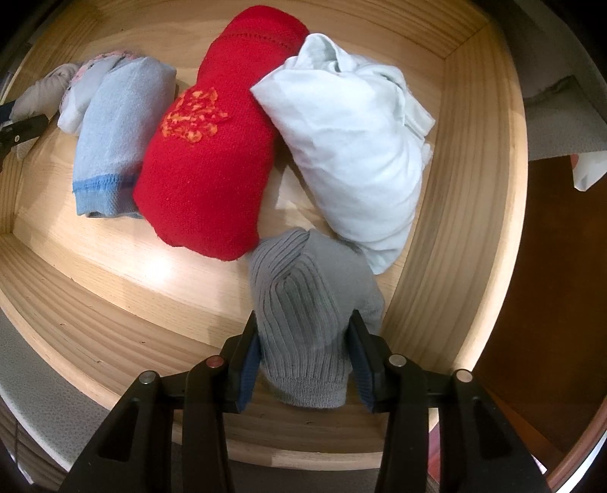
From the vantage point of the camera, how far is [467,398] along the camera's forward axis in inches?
2.13

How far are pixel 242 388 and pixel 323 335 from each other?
4.2 centimetres

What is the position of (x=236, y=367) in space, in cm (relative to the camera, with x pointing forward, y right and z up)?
(7.4, -2.3, -3.8)

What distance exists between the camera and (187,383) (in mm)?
64

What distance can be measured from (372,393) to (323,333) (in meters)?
0.037

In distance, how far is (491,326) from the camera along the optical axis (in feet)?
0.250

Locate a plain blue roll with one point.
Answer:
[113,143]

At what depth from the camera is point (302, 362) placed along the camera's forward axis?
0.100m

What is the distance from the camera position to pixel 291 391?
4.12 inches

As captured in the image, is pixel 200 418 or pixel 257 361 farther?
pixel 257 361

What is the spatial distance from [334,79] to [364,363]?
0.371ft

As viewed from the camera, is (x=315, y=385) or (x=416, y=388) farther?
(x=315, y=385)

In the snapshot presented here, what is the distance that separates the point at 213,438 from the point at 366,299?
0.089m

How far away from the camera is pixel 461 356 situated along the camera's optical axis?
80 millimetres

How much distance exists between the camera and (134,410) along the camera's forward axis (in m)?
0.050

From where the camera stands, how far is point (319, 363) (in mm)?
100

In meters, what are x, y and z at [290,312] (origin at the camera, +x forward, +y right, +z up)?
(0.096, -0.005, -0.023)
